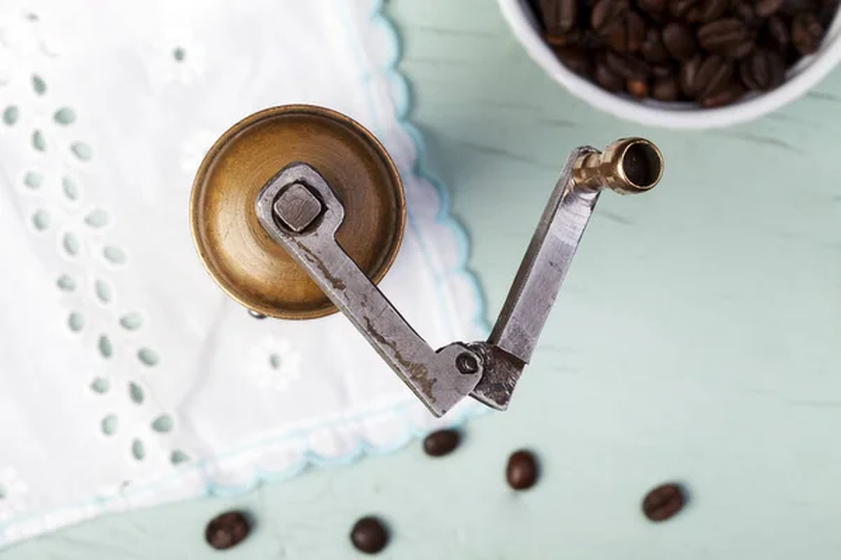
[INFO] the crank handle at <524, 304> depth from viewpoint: 30.3 centimeters
